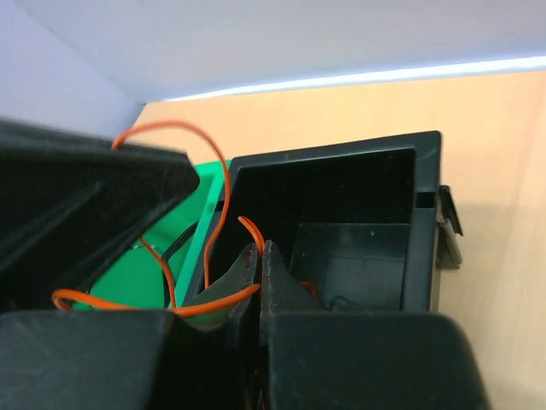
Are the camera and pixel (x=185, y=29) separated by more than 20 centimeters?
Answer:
Yes
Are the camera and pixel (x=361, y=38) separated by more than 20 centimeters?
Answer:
Yes
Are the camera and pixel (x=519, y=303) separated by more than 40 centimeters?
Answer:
No
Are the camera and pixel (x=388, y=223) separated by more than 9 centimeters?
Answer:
Yes
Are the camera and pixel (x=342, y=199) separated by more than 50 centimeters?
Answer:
No
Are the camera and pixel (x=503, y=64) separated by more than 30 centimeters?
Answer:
No
